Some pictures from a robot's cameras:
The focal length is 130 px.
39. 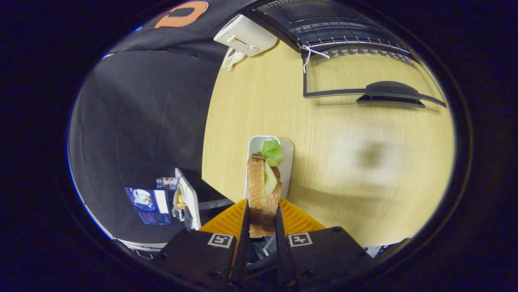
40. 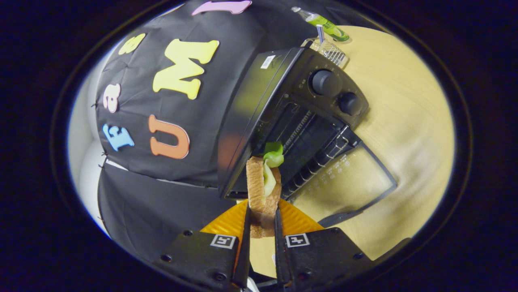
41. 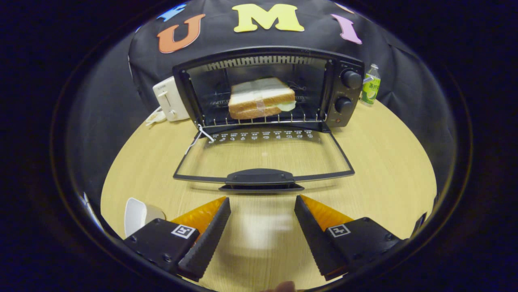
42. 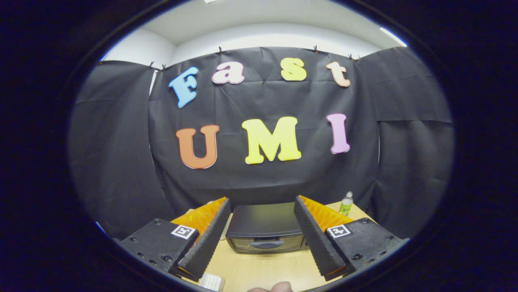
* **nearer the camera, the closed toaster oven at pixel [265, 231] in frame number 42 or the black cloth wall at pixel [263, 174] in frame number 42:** The closed toaster oven.
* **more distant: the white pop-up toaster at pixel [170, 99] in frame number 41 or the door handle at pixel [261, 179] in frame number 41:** The white pop-up toaster.
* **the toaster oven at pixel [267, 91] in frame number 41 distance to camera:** 19 centimeters.
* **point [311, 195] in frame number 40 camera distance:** 29 centimeters.
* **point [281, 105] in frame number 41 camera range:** 19 centimeters.
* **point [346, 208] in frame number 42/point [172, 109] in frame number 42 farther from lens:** Point [172, 109] in frame number 42.
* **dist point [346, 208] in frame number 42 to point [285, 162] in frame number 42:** 50 centimeters.
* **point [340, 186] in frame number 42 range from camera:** 86 centimeters.
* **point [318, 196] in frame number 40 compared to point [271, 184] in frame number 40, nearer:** Point [271, 184] in frame number 40.
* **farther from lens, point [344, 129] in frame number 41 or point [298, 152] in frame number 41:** Point [344, 129] in frame number 41.
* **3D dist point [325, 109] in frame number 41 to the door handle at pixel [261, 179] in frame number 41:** 19 centimeters.
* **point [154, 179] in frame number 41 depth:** 20 centimeters.
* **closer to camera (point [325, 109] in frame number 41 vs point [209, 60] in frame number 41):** Point [209, 60] in frame number 41.
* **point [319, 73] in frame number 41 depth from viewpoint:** 19 centimeters.
